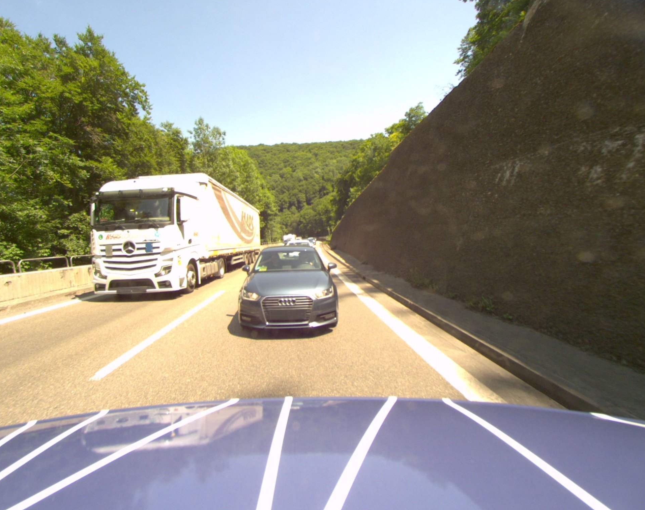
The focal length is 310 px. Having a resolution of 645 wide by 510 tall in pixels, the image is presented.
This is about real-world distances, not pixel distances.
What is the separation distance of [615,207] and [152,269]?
8933mm

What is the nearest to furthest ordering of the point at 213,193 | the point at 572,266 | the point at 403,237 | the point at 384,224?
the point at 572,266, the point at 403,237, the point at 213,193, the point at 384,224

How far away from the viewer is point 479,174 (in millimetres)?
6862

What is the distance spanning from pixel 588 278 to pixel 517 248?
1.27 metres

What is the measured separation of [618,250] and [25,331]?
31.8 ft

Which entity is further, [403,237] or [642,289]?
[403,237]

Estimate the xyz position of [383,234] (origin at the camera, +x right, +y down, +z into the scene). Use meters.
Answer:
(2.49, -0.92, 13.56)

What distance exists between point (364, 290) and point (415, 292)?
6.28 feet

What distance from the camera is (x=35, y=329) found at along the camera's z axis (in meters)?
5.84

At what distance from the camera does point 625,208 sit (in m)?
3.73

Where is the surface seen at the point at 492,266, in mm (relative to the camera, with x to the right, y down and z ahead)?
(2902, 189, 5739)

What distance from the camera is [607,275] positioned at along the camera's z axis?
3.75m

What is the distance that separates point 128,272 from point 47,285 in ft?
12.0

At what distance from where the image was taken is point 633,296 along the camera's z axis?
346cm

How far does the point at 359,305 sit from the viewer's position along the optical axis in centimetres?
767

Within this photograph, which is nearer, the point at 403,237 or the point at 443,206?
the point at 443,206

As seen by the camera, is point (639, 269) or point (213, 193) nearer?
point (639, 269)

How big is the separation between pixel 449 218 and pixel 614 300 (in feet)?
14.4

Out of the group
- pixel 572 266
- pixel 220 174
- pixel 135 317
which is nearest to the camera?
pixel 572 266

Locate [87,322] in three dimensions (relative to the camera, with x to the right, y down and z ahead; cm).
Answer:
(-530, 152, 638)

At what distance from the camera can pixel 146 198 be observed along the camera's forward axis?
803 cm

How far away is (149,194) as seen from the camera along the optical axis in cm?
804

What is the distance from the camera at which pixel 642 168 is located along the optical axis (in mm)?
3664
